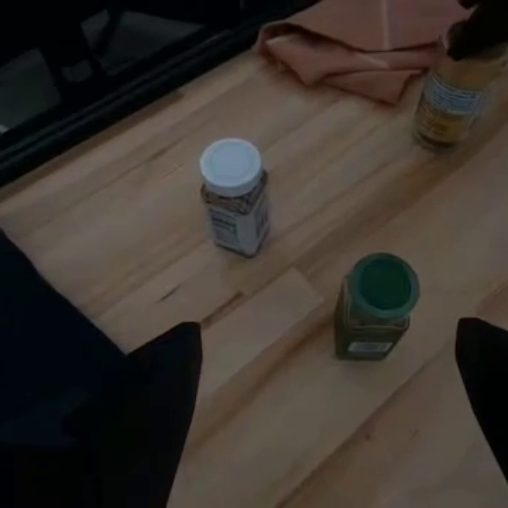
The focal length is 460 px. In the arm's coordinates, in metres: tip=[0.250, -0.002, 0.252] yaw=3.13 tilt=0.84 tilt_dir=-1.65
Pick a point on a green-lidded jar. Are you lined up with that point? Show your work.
Green-lidded jar: pixel (380, 287)
Going straight down, the gripper lands at: (279, 450)
Gap right in the image ≈ 0.057 m
Gap up in the image ≈ 0.084 m
Image right, in the arm's axes = (cos(yaw), sin(yaw)) = (cos(3.13), sin(3.13)) = (-1.000, 0.012)
Image up, in the arm's axes = (-sin(yaw), cos(yaw)) = (-0.012, -1.000)
Move = gap right · image right + gap up · image up = 0.057 · (-1.000, 0.012) + 0.084 · (-0.012, -1.000) = (-0.058, -0.083) m
New position = tip + move = (0.250, -0.002) + (-0.058, -0.083) = (0.192, -0.085) m
Length of the move = √((-0.058)² + (-0.083)²) = 0.101 m
Lined up (within 0.02 m)? 0.101 ≥ 0.02, so no
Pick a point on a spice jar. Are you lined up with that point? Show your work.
Spice jar: pixel (233, 189)
Going straight down, the gripper lands at: (279, 450)
Gap right in the image ≈ -0.038 m
Gap up in the image ≈ 0.162 m
Image right, in the arm's axes = (cos(yaw), sin(yaw)) = (cos(3.13), sin(3.13)) = (-1.000, 0.012)
Image up, in the arm's axes = (-sin(yaw), cos(yaw)) = (-0.012, -1.000)
Move = gap right · image right + gap up · image up = -0.038 · (-1.000, 0.012) + 0.162 · (-0.012, -1.000) = (0.036, -0.162) m
New position = tip + move = (0.250, -0.002) + (0.036, -0.162) = (0.286, -0.164) m
Length of the move = √(0.036² + (-0.162)²) = 0.166 m
Lined up (within 0.02 m)? 0.166 ≥ 0.02, so no
